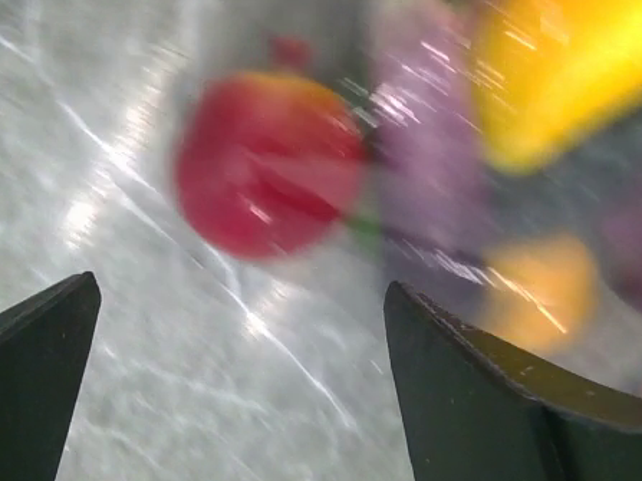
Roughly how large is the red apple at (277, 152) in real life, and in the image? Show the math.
Actual span ≈ 7.2 cm
Opposite edges: (189, 222), (342, 101)
Span in pixels = √((342 - 189)² + (222 - 101)²) = 195 px
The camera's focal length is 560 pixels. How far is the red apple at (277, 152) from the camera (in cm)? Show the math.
Depth = focal length · actual span / span in pixels = 560 · 7.2 / 195 = 20.7 cm
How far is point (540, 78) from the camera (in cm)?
19.0
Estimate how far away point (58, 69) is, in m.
0.254
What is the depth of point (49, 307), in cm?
11.7
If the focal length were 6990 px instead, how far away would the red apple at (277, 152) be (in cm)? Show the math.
Depth = focal length · actual span / span in pixels = 6990 · 7.2 / 195 = 258.1 cm
